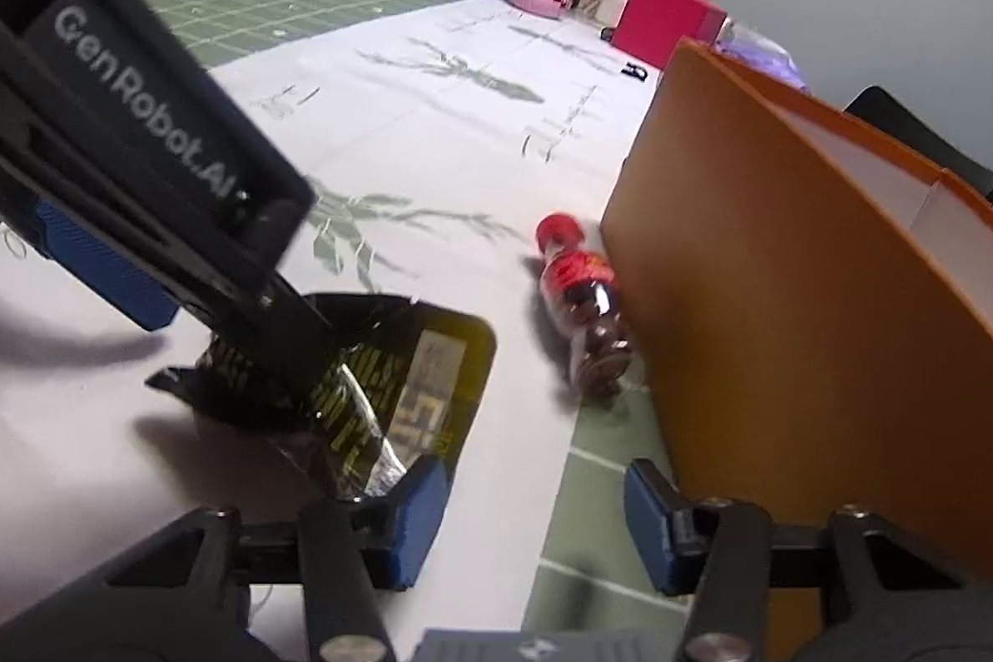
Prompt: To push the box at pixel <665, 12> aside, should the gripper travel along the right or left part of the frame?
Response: right

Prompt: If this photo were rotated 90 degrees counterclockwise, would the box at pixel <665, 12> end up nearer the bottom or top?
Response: top

